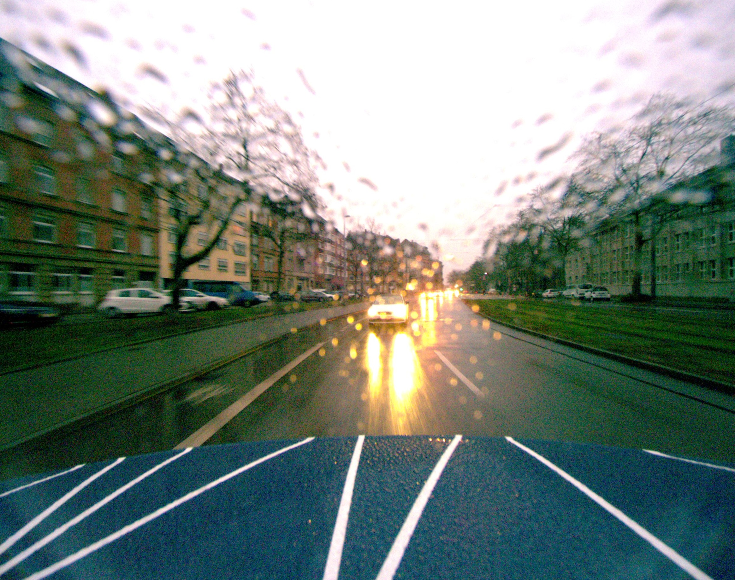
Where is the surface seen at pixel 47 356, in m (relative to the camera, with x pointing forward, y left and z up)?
(6.50, 7.42, -1.55)

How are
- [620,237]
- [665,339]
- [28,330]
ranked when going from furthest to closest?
[620,237]
[28,330]
[665,339]

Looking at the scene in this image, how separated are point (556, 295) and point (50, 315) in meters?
53.3

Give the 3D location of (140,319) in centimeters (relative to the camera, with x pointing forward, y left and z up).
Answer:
(1415, 1137, -148)

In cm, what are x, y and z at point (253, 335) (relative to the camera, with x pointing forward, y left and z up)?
(1040, 416, -167)

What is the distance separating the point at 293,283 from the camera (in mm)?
52295

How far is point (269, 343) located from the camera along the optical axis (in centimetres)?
932

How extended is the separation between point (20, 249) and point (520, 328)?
29.3 metres

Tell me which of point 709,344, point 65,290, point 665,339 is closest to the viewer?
point 709,344

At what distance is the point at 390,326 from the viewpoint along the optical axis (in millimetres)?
13438

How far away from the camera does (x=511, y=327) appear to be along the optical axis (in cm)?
1098

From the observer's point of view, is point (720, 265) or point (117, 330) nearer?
point (117, 330)

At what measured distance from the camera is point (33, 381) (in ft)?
16.6

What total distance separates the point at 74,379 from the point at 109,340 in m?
3.73

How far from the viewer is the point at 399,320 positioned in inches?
525

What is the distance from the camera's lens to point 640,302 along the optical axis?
81.6 ft

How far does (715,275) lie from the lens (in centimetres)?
2921

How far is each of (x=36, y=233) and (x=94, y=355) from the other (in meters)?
20.3

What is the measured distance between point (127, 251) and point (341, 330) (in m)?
23.5

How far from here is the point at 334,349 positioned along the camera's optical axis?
8633 millimetres

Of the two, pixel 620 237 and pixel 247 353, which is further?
pixel 620 237

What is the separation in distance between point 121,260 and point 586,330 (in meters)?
31.8

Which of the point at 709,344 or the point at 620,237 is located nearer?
the point at 709,344
